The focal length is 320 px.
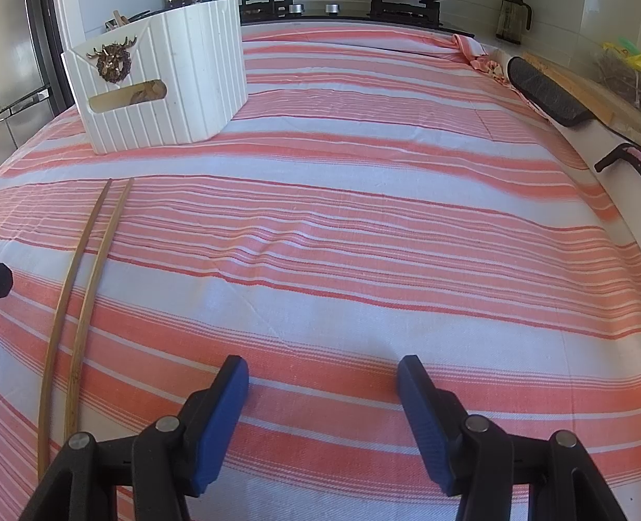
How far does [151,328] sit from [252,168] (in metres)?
0.13

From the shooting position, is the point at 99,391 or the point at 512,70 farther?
the point at 512,70

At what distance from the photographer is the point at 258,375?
0.393 feet

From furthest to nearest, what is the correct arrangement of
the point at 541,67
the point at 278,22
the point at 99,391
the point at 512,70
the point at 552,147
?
the point at 278,22, the point at 512,70, the point at 541,67, the point at 552,147, the point at 99,391

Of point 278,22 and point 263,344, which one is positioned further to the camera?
point 278,22

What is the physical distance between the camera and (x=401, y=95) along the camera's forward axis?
320 millimetres

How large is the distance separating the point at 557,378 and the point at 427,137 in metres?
0.21

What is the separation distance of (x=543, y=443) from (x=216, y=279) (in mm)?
151

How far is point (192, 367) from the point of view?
121 millimetres

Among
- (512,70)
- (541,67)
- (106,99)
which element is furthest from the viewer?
(512,70)

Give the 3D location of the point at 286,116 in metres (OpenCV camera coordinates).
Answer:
(-0.032, -0.136, 0.279)

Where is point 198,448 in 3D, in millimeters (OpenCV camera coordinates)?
(-30, 46, 65)

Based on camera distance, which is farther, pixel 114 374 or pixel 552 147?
pixel 552 147

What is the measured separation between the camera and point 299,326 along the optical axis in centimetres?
13.4

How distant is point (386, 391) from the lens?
11.4cm

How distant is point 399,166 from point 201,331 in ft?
0.55

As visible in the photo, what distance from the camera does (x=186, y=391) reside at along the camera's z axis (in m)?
0.11

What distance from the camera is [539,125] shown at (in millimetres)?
293

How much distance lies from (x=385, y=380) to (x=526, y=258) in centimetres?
11.3

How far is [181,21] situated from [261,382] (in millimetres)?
250

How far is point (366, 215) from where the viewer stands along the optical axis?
182mm

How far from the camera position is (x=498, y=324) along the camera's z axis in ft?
0.43

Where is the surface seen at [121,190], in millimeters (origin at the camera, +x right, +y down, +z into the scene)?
(-154, -56, 211)
